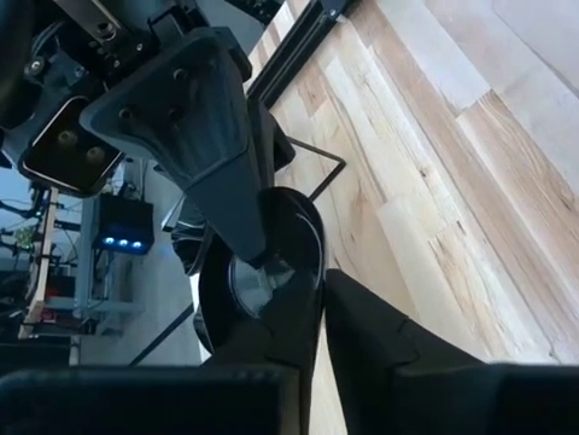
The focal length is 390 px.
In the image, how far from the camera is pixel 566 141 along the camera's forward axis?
32.9 cm

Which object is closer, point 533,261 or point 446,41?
point 533,261

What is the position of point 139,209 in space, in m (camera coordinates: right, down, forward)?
(-1.410, -0.073, 3.647)

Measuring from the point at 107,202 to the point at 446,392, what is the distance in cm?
385.4

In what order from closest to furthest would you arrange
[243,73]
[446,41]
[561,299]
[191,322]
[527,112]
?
[243,73] < [561,299] < [527,112] < [446,41] < [191,322]

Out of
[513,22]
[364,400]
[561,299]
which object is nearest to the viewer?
[364,400]

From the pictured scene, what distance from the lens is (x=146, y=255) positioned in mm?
3587

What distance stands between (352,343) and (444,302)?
0.34 metres

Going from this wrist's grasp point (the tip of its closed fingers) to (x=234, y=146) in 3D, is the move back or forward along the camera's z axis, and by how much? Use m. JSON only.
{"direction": "forward", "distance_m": 0.034}

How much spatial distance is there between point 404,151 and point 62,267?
3740 mm

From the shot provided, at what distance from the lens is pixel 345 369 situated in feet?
0.28

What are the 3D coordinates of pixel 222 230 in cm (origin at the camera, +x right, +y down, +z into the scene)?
(-2.5, 0.5, 14.4)

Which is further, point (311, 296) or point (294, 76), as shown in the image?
point (294, 76)

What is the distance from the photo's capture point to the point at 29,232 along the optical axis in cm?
343.1

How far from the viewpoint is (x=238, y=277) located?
147 mm

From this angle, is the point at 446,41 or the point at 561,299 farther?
the point at 446,41

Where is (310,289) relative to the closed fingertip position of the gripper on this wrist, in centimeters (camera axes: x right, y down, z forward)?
(-0.4, -0.3, -1.8)

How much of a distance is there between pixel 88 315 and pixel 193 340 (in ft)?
4.95

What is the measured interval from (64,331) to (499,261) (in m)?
3.96

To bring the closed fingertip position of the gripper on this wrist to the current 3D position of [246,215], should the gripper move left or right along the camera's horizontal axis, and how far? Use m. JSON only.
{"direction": "left", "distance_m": 0.024}

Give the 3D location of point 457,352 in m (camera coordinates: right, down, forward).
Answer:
(0.027, 0.022, 0.063)

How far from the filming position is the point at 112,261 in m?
3.61

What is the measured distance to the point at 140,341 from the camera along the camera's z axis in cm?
328.4

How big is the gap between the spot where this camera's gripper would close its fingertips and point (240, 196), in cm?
5.1

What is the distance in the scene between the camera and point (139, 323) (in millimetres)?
3400

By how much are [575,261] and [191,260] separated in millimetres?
360

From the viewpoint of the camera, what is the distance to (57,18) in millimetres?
132
